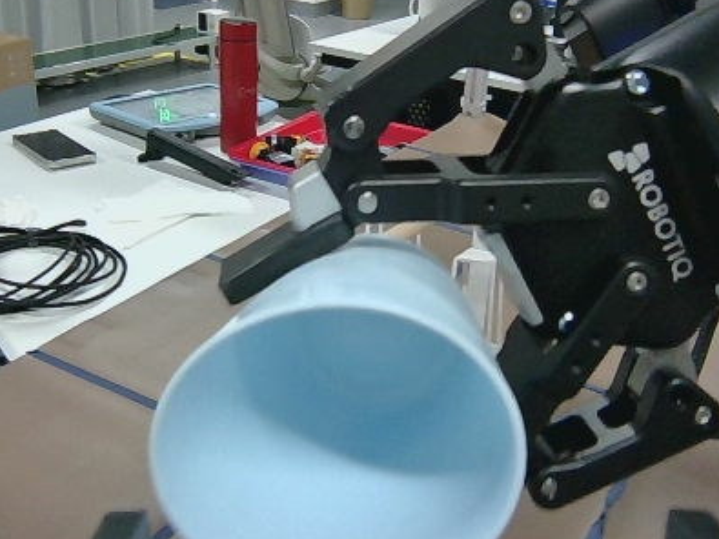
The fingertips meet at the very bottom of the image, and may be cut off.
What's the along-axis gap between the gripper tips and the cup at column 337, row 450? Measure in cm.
5.9 centimetres

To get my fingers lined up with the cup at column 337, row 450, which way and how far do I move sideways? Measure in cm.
1.6 centimetres to the left

